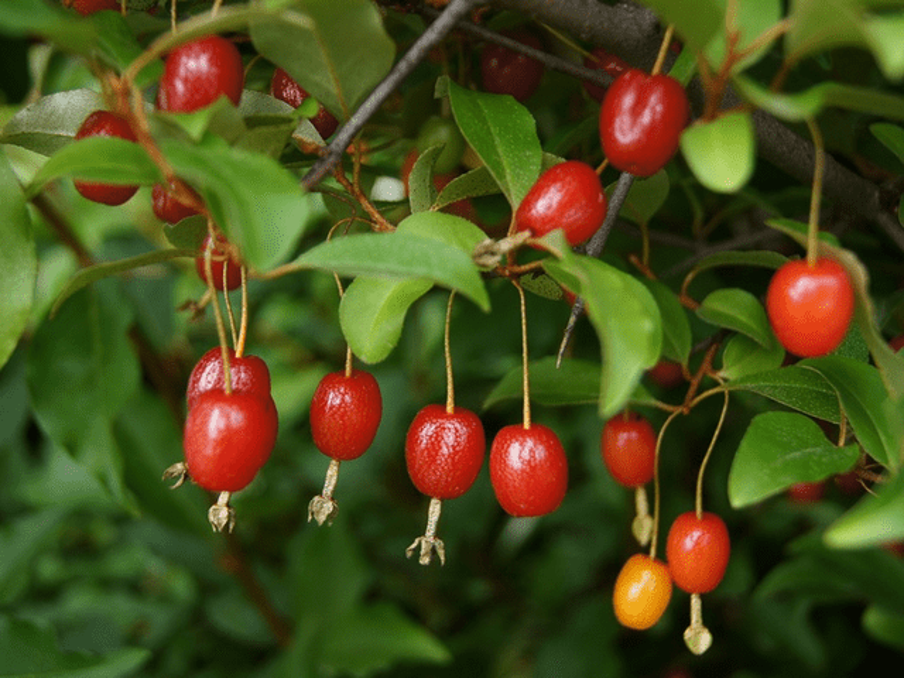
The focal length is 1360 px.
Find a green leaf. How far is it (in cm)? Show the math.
Pixel: (399, 262)
Opposite edges: (304, 253), (479, 274)
Size in pixels = √((479 − 304)² + (274 − 253)²) = 176 px
Real size ≈ 2.6 cm
Distance = focal length × real size ÷ size in pixels = 1360 × 2.6 ÷ 176 = 20.1 cm
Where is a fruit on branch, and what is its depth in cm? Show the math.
Pixel: (643, 122)
Opposite edges: (629, 171), (656, 75)
Size in pixels = √((656 − 629)² + (171 − 75)²) = 100 px
Real size ≈ 1.6 cm
Distance = focal length × real size ÷ size in pixels = 1360 × 1.6 ÷ 100 = 21.8 cm
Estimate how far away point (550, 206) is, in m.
0.22
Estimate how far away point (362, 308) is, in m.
0.23
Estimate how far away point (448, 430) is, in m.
0.24
